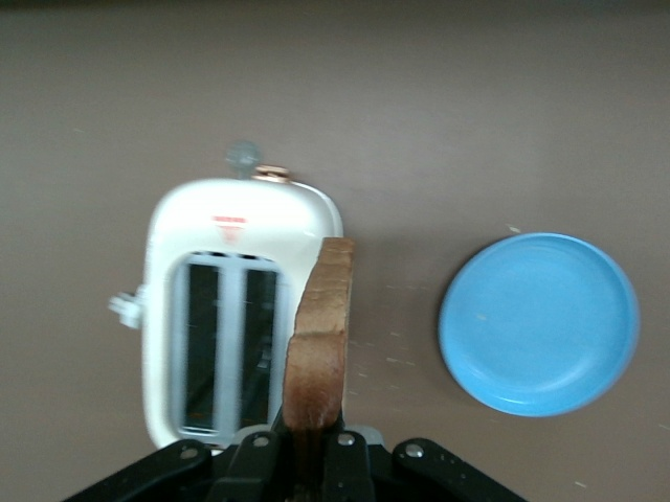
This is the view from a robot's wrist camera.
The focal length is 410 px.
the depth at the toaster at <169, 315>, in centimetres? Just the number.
28.5
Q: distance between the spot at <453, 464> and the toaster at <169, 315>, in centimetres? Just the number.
23.5
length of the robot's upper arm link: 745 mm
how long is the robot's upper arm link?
the upper arm link is 745 mm long.
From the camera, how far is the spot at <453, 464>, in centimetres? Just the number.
10.4
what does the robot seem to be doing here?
handling a slice of bread
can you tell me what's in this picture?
a black gripper is holding a brown slice of bread by a white two-slot toaster, with a round blue plate off to the right.
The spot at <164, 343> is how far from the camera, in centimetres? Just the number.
28.5
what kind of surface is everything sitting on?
a plain brownish-grey surface
